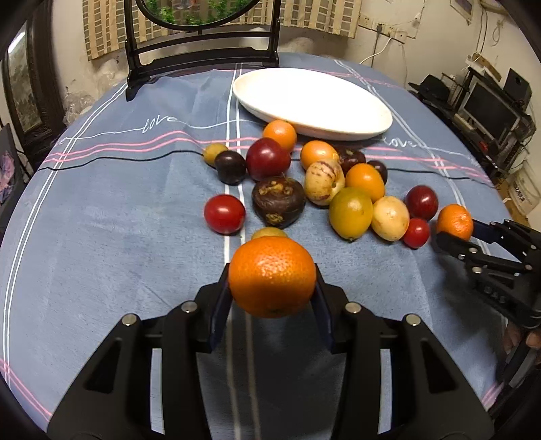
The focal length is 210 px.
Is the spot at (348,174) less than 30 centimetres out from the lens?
Yes
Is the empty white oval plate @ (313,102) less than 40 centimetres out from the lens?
Yes
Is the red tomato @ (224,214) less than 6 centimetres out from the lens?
No
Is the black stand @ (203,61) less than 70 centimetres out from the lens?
Yes
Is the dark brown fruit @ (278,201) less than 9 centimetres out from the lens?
No
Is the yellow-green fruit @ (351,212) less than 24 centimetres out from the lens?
Yes
